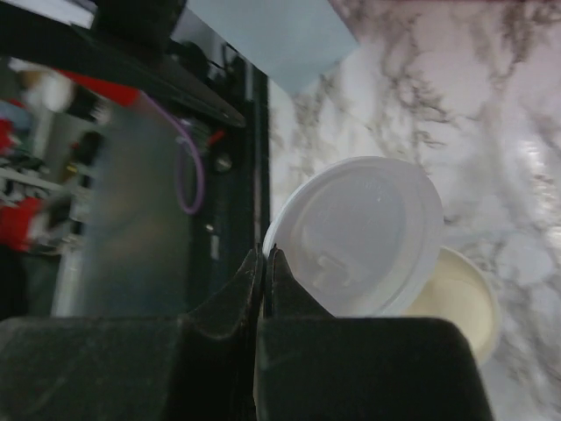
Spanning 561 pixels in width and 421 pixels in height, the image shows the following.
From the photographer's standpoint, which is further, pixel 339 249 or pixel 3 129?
pixel 3 129

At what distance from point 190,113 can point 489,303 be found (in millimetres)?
437

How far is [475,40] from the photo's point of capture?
1.131 ft

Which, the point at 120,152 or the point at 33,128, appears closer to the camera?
the point at 120,152

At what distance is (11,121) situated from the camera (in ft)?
5.881

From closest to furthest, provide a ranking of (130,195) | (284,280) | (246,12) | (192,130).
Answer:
(284,280) < (246,12) < (192,130) < (130,195)

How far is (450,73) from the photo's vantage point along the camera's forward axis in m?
0.352

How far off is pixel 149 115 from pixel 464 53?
60.4 cm

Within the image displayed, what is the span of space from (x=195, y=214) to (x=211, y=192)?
0.149 ft

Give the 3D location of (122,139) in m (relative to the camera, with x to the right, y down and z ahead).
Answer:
(-0.365, -0.164, 0.777)

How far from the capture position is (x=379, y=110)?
0.392 metres

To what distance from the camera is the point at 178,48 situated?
0.435 meters

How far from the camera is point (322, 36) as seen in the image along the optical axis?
0.411 meters

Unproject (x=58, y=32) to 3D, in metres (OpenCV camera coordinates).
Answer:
(-0.101, -0.081, 0.153)

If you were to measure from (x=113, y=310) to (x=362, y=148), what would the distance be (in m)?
0.522

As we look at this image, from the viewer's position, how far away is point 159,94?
0.595 feet

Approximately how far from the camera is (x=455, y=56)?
35.3 cm

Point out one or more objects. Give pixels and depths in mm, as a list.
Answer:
- white lid (354, 238): 161 mm
